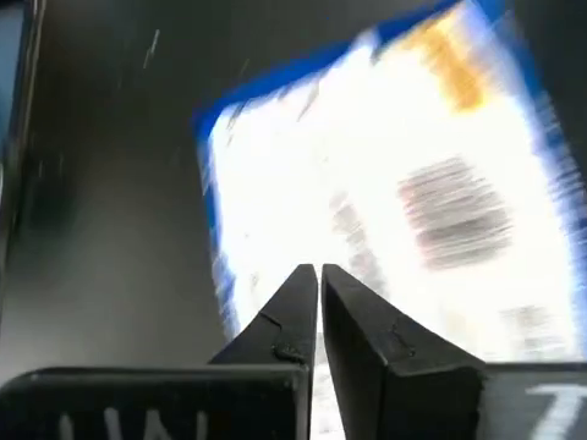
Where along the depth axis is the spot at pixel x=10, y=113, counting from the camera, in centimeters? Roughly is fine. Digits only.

25

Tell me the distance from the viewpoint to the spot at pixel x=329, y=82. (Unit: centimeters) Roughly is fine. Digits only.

16

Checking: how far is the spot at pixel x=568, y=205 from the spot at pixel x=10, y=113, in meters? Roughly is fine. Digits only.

0.30

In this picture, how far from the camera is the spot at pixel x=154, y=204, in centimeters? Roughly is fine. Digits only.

19

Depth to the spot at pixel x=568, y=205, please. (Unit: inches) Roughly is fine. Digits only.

5

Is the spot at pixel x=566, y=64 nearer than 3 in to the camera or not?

No.

